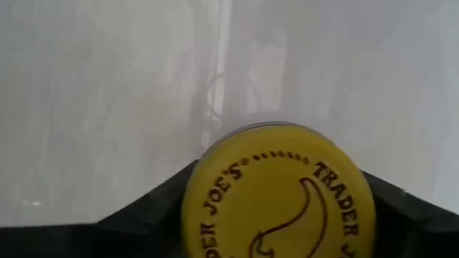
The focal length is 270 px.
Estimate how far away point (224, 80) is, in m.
0.179
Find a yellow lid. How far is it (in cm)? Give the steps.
Location: (221, 181)
Opposite edges: (183, 198), (372, 198)
Span in pixels = 372 - 183 = 189 px
Physical span ≈ 4.7 cm
Depth = focal length × physical span / span in pixels = 270 × 4.7 / 189 = 6.7 cm
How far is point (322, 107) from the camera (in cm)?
17.4
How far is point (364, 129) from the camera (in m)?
0.172
